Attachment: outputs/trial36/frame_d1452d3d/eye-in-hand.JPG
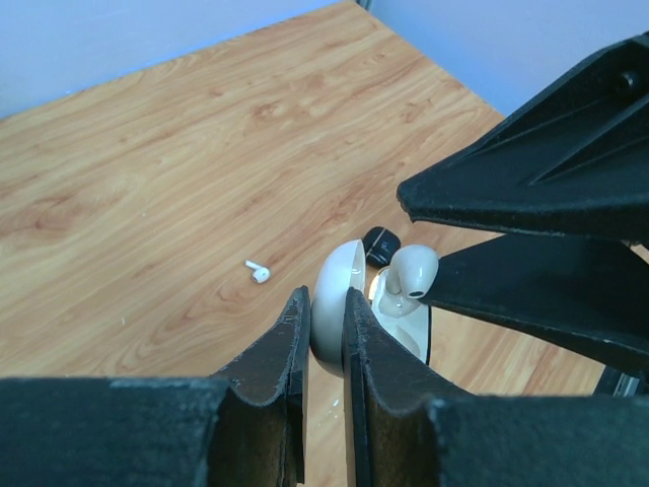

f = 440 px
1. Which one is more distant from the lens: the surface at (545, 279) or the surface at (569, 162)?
the surface at (545, 279)
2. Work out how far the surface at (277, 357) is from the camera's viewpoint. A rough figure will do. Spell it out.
nine centimetres
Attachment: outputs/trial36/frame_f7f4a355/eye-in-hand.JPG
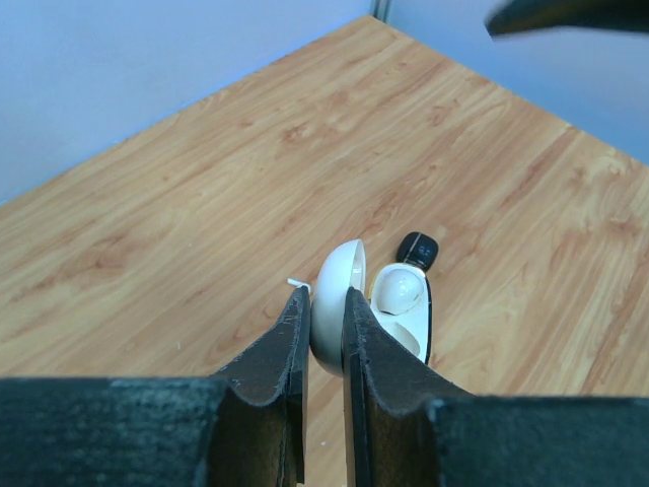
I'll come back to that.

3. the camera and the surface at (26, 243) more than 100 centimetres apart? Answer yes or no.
no
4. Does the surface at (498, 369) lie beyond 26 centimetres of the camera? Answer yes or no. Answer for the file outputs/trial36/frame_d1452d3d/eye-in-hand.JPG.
yes
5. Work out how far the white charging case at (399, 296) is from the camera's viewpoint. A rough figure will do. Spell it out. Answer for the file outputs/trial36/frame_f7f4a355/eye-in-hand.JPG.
sixteen centimetres
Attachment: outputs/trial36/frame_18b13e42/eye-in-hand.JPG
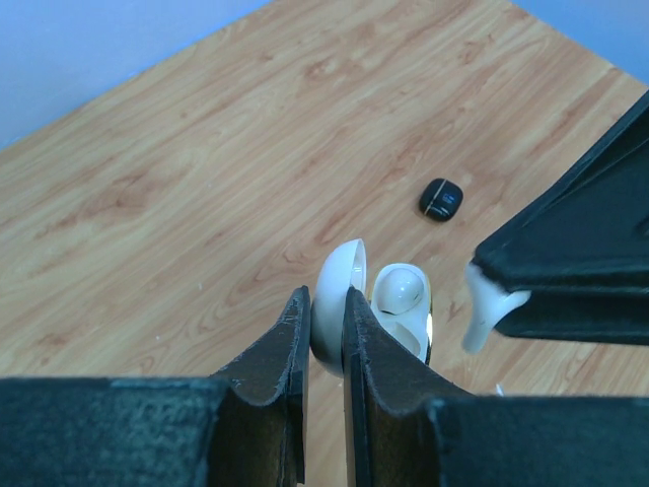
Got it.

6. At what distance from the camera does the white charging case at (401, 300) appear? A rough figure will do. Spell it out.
fifteen centimetres
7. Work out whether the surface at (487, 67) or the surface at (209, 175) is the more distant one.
the surface at (487, 67)
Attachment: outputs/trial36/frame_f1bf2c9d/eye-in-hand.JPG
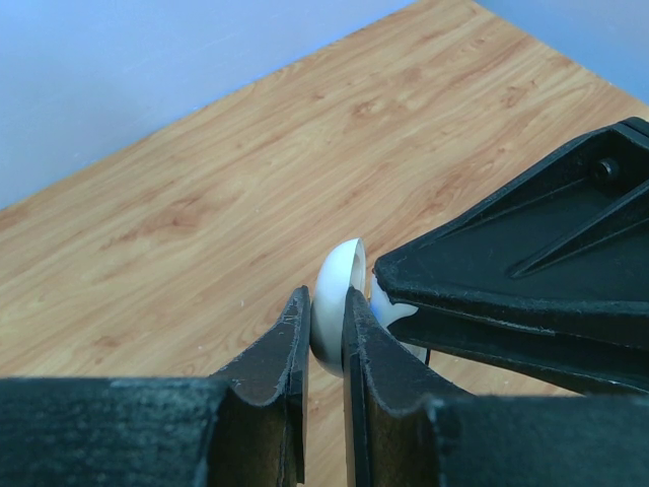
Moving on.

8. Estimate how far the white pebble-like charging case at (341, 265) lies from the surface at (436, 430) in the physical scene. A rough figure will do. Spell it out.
eleven centimetres
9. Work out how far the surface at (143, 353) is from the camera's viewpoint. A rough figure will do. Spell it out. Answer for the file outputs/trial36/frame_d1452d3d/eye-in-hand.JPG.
forty-one centimetres
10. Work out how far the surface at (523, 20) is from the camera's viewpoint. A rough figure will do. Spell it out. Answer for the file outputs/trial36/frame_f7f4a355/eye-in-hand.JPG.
thirteen centimetres
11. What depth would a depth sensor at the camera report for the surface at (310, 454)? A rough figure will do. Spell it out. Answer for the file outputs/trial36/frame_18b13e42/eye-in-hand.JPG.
thirty-nine centimetres
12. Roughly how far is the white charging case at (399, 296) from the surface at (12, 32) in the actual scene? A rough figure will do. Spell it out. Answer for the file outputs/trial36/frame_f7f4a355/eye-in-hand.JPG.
fifty centimetres
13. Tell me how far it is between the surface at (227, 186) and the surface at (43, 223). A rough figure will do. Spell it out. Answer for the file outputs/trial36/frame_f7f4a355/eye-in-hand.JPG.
twenty-two centimetres
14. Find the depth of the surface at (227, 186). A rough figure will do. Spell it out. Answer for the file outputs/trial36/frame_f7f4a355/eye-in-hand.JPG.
fifty-eight centimetres
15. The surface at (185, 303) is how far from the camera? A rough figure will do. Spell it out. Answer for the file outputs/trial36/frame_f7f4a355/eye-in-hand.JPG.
forty-eight centimetres
